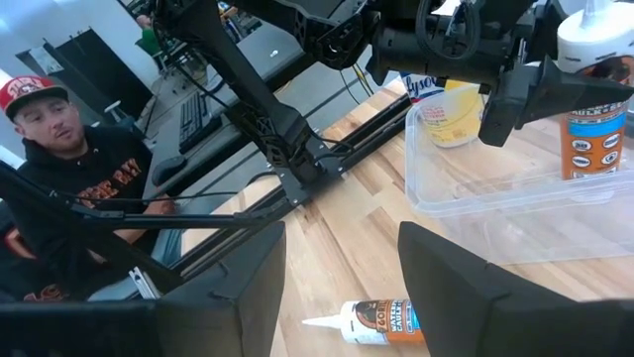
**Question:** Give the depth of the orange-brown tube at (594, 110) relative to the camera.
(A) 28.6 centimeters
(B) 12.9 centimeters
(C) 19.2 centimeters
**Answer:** (A)

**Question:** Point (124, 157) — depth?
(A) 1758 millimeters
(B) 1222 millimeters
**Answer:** (B)

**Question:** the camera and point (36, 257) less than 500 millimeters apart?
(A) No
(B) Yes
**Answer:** (A)

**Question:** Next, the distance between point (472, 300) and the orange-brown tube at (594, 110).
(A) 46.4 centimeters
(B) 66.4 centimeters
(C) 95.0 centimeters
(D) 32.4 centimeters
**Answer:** (D)

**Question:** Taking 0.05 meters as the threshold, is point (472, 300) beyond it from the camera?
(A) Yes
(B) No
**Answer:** (A)

